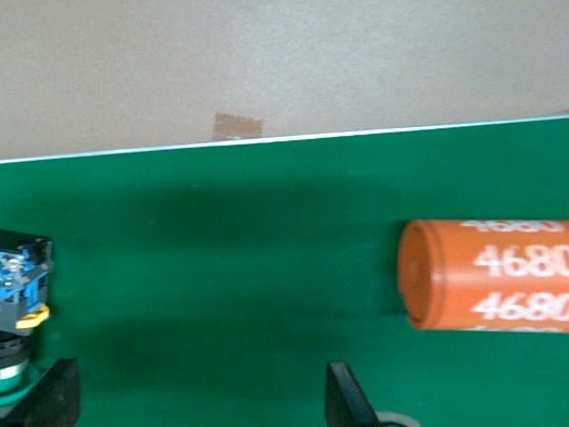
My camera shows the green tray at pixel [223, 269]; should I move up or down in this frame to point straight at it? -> up
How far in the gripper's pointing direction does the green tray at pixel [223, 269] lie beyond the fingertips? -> 1.6 inches
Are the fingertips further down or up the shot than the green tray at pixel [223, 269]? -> down
